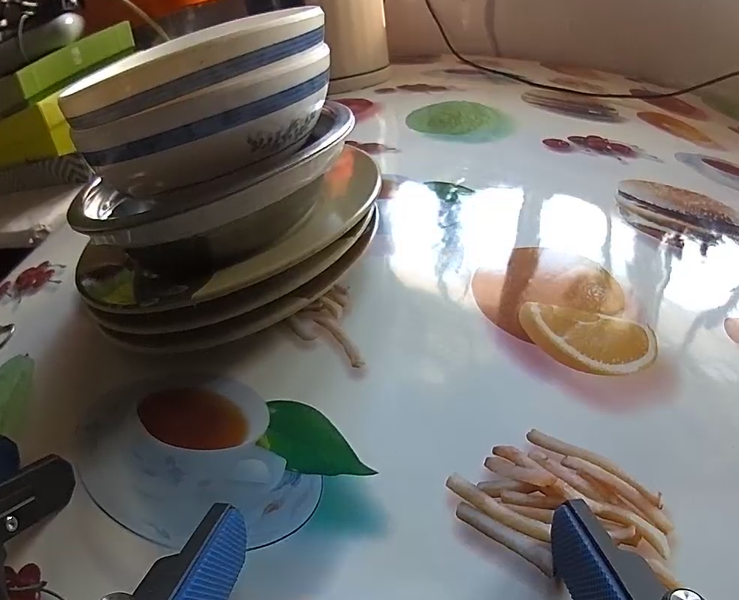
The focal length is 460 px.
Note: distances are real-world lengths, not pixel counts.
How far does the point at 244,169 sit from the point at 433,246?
96mm

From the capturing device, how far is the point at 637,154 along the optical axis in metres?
0.289

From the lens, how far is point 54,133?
38.1 centimetres

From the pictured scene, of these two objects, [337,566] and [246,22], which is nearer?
[337,566]

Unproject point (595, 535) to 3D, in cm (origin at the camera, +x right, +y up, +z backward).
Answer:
(5.0, -5.0, -8.2)

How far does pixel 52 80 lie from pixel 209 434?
48.1 centimetres

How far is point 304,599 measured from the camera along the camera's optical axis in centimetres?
10.2

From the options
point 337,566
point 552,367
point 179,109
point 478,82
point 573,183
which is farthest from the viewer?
point 478,82

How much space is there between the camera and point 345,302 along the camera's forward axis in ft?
0.621

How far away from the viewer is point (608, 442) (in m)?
0.125

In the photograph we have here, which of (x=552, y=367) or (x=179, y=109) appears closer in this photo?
(x=179, y=109)

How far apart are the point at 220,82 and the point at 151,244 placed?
6.1 cm

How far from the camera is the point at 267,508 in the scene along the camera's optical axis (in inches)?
4.87

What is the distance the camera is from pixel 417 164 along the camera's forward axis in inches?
11.21

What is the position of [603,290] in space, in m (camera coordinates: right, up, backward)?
(0.098, 0.007, -0.178)

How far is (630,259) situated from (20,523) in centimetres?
26.8

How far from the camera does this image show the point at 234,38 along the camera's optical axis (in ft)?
0.411

